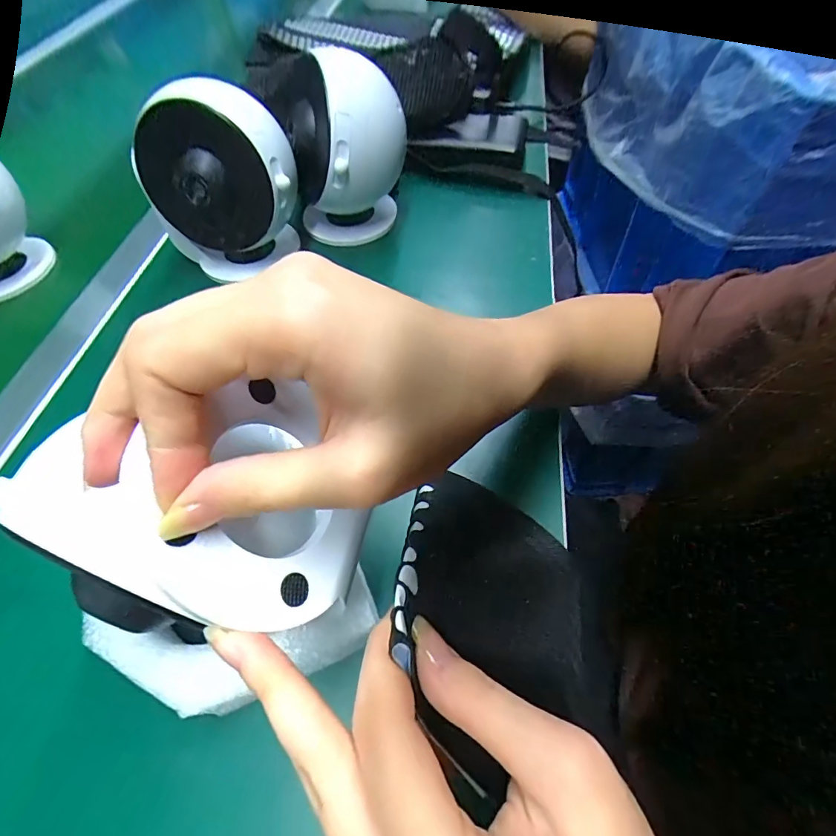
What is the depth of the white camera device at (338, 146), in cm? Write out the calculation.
Opposite edges: (310, 49), (379, 238)
Real span ≈ 16.2 cm
Span in pixels = √((379 − 310)² + (238 − 49)²) = 201 px
Focal length ≈ 430 px
Distance = focal length × real span / span in pixels = 430 × 16.2 / 201 = 34.7 cm
